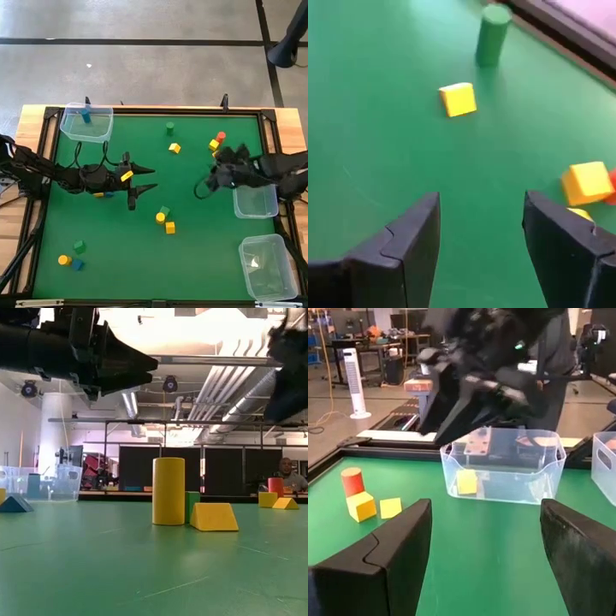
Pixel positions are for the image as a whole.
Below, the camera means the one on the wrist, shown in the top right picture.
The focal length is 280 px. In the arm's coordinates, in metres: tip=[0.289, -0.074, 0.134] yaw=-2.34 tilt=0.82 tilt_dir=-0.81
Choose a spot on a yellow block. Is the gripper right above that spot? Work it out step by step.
Yellow block: pixel (458, 98)
Where the gripper would land: (464, 250)
Offset right in the image: about -0.007 m
Offset up in the image: about 0.148 m
Image right, in the arm's axes = (cos(yaw), sin(yaw)) = (cos(-2.34), sin(-2.34)) = (-0.696, -0.718)
Image up, in the arm's axes = (-sin(yaw), cos(yaw)) = (0.718, -0.696)
Move = offset right * image right + offset up * image up = -0.007 * (-0.696, -0.718) + 0.148 * (0.718, -0.696) = (0.111, -0.098) m
New position = tip + move = (0.289, -0.074) + (0.111, -0.098) = (0.400, -0.172) m
Length of the move = sqrt(0.111^2 + (-0.098)^2) = 0.148 m
Lined up (within 0.02 m)? 0.148 >= 0.02, so no
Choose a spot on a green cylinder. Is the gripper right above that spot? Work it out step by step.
Green cylinder: pixel (493, 34)
Where the gripper would land: (464, 250)
Offset right in the image: about 0.030 m
Offset up in the image: about 0.211 m
Image right, in the arm's axes = (cos(yaw), sin(yaw)) = (cos(-2.34), sin(-2.34)) = (-0.696, -0.718)
Image up, in the arm's axes = (-sin(yaw), cos(yaw)) = (0.718, -0.696)
Move = offset right * image right + offset up * image up = 0.030 * (-0.696, -0.718) + 0.211 * (0.718, -0.696) = (0.131, -0.168) m
New position = tip + move = (0.289, -0.074) + (0.131, -0.168) = (0.420, -0.242) m
Length of the move = sqrt(0.131^2 + (-0.168)^2) = 0.213 m
Lined up (within 0.02 m)? 0.213 >= 0.02, so no
